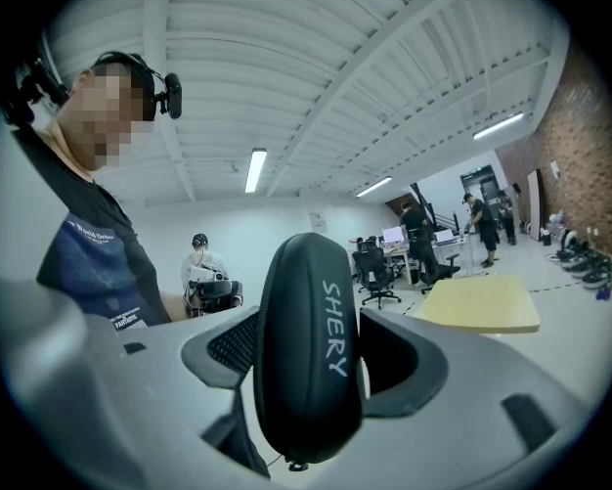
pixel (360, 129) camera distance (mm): 1917
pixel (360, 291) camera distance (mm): 3123
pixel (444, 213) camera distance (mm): 5438
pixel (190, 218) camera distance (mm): 2604
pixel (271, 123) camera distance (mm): 1589
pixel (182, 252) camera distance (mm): 2458
